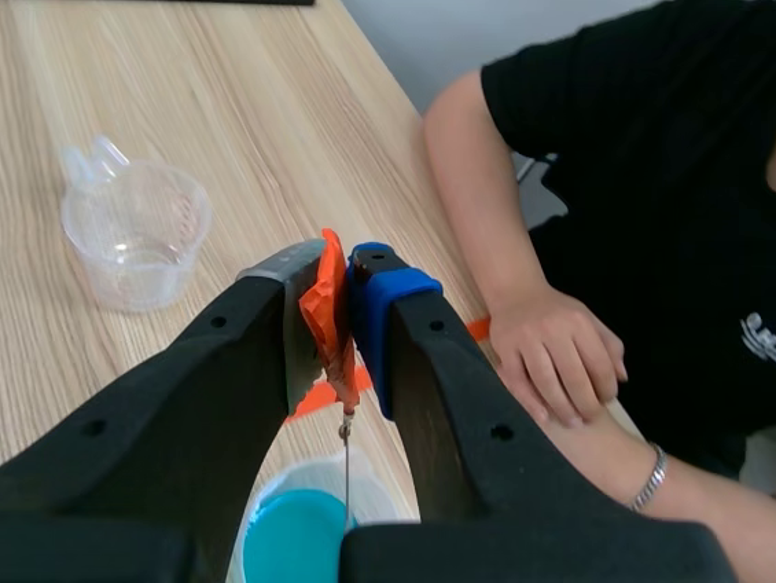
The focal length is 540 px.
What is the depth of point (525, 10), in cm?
81.1
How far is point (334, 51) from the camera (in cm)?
68.3
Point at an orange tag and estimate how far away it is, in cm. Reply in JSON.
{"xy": [324, 301], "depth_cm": 10.7}
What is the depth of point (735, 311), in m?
0.519
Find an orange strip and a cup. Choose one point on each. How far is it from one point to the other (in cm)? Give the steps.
Orange strip: at (322, 400), depth ≈ 42.3 cm
Cup: at (135, 217), depth ≈ 43.0 cm
Offset in the image plane ≈ 20.9 cm
Depth offset = 43.0 − 42.3 = 0.7 cm
Total distance = √(offset in the image plane² + depth offset²) = √(20.9² + 0.7²) = 20.9 cm
